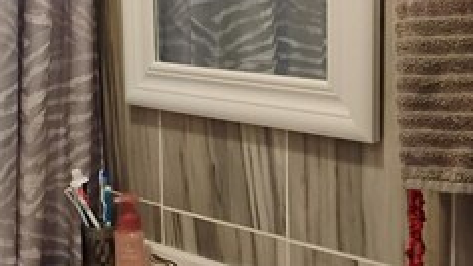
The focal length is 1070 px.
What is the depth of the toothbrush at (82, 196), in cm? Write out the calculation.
Edge pixels: (74, 168), (89, 227)
True size across the view ≈ 11.0 cm
Size in pixels = √((89 − 74)² + (227 − 168)²) = 61 px
Depth = focal length × true size ÷ size in pixels = 1070 × 11.0 ÷ 61 = 193.0 cm
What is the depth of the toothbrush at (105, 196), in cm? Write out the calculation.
Edge pixels: (104, 167), (107, 226)
True size across the view ≈ 10.7 cm
Size in pixels = √((107 − 104)² + (226 − 167)²) = 59 px
Depth = focal length × true size ÷ size in pixels = 1070 × 10.7 ÷ 59 = 194.1 cm
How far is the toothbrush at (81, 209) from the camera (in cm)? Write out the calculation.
Edge pixels: (72, 183), (91, 228)
True size across the view ≈ 8.9 cm
Size in pixels = √((91 − 72)² + (228 − 183)²) = 49 px
Depth = focal length × true size ÷ size in pixels = 1070 × 8.9 ÷ 49 = 194.3 cm
